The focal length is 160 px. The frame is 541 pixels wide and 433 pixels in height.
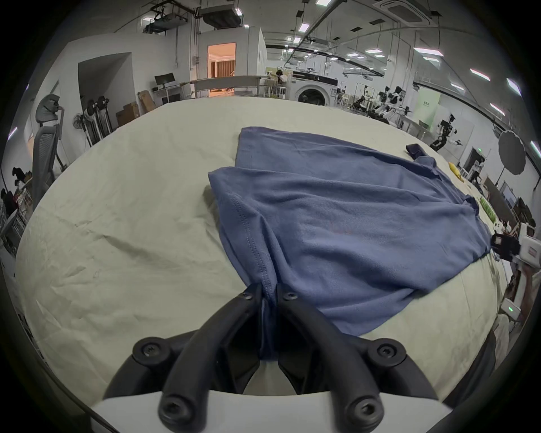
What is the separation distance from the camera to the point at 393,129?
0.687 meters

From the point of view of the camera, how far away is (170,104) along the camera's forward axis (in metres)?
0.632

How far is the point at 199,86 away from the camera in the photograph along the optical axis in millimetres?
1296

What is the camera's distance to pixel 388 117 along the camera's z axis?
333.1 centimetres

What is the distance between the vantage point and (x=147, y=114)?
19.87 inches

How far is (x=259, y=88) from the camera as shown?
1532mm

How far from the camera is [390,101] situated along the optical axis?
3053mm

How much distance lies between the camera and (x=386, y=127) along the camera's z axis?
2.227ft
